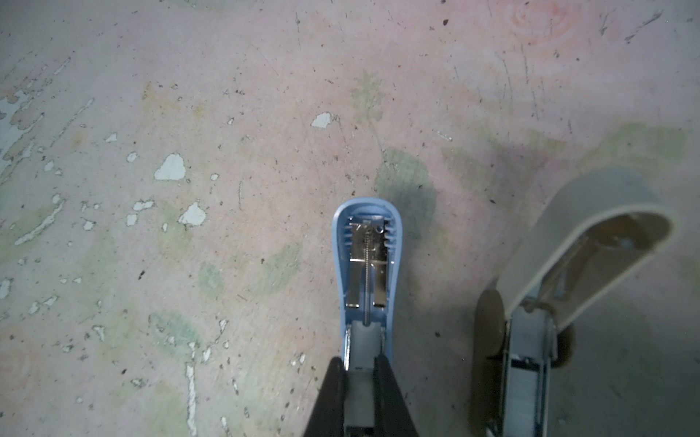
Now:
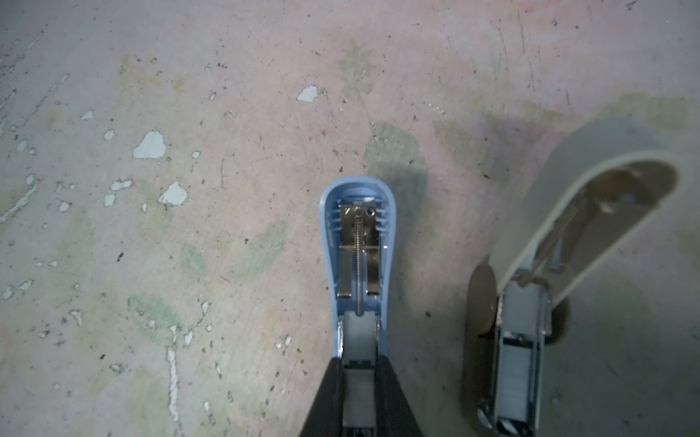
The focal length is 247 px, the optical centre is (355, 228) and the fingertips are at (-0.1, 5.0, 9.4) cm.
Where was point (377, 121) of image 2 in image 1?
[388, 147]
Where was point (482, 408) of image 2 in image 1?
[490, 427]
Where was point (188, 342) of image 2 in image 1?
[206, 359]
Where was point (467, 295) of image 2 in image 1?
[475, 317]
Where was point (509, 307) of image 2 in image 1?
[516, 331]
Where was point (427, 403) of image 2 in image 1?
[438, 422]
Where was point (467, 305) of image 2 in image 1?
[475, 327]
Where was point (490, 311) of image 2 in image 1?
[499, 335]
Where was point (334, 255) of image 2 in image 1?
[345, 268]
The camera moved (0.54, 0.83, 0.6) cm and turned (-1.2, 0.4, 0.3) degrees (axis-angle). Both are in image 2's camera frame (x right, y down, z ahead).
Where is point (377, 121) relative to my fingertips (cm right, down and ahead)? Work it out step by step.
In image 1: (388, 147)
Lens distortion: small
Without the rotation = (388, 147) rotated by (1.2, -0.4, -0.3) degrees = (386, 141)
Shift in y = 141 - 121 = 20 px
Pixels from centre = 141 - 228 = -87 px
Depth = (focal length × move down - pixels from centre × move ahead) / shift = (247 × 0.83 - (-87) × 0.6) / 20 = (205.01 - (-52.2)) / 20 = 257.21 / 20 = 12.9 cm
Right of the camera ≈ 1.2 cm
Down from the camera ≈ -5.2 cm
Offset = (right, down, depth) - fingertips = (1.2, -5.2, 12.9) - (-0.1, 5.0, 9.4) = (1.3, -10.2, 3.5) cm
Between the fingers? no
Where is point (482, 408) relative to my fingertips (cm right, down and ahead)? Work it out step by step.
In image 1: (490, 427)
Lens distortion: small
Without the rotation = (490, 427) rotated by (1.2, -0.4, -0.3) degrees = (487, 417)
Shift in y = 417 - 408 = 9 px, too small to triangulate
Estimated depth ≈ 9.8 cm
Right of the camera ≈ 5.0 cm
Down from the camera ≈ 6.7 cm
Offset = (right, down, depth) - fingertips = (5.0, 6.7, 9.8) - (-0.1, 5.0, 9.4) = (5.1, 1.7, 0.4) cm
Between the fingers? no
